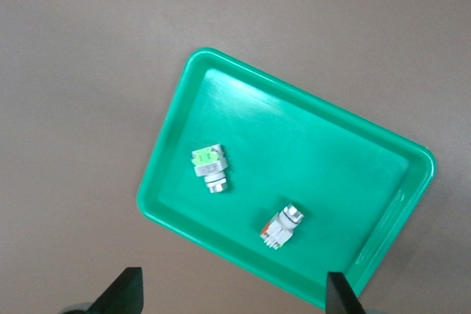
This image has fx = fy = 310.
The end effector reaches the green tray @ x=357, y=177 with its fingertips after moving 15 cm to the right, 3 cm up and 25 cm forward.
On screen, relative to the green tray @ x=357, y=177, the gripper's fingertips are lower.
